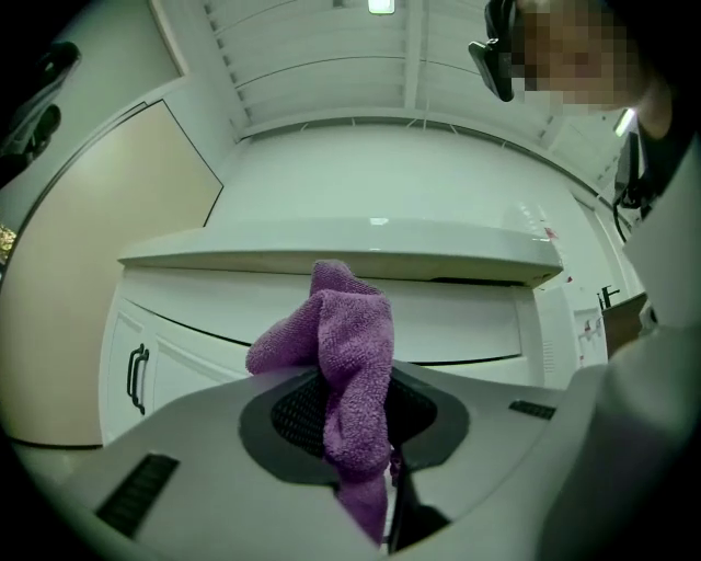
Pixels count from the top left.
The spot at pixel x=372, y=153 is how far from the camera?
I'd estimate 112.2 centimeters.

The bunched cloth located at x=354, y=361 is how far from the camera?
I'd estimate 7.2 centimeters.

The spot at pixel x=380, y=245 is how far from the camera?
I'd estimate 15.5 centimeters.

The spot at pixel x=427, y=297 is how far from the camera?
I'd estimate 18.3 centimeters.

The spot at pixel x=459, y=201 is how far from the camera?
I'd estimate 87.3 centimeters.

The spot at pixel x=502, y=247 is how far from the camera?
I'd estimate 14.4 centimeters.

